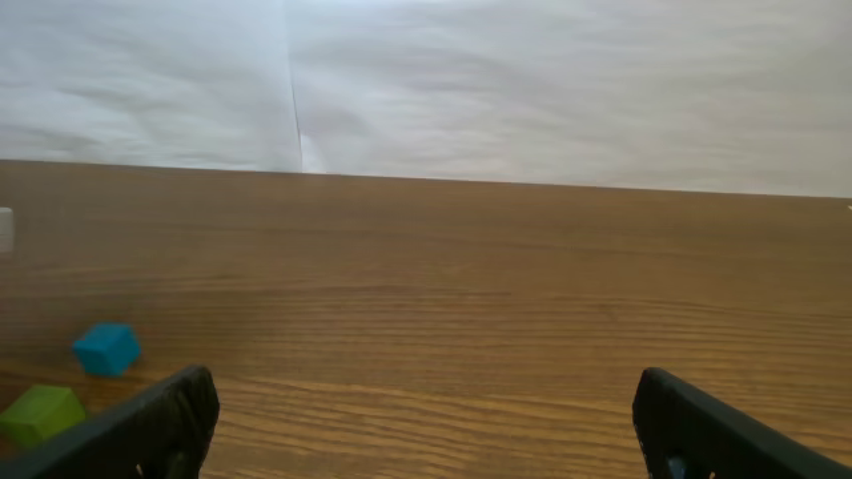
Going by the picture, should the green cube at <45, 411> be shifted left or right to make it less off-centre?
right
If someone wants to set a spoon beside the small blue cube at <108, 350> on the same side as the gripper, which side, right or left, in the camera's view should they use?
right
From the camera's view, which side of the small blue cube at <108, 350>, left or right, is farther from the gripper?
left
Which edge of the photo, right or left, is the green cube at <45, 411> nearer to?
left
